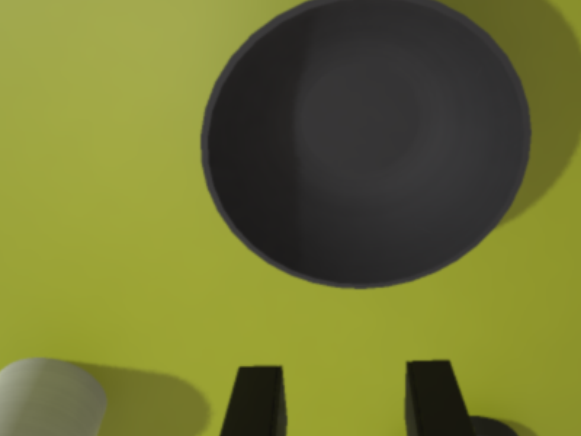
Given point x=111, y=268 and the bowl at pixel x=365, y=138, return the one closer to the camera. bowl at pixel x=365, y=138
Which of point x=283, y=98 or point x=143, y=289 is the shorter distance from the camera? point x=283, y=98
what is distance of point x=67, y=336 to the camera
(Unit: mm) 389
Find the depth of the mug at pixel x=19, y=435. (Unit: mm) 351
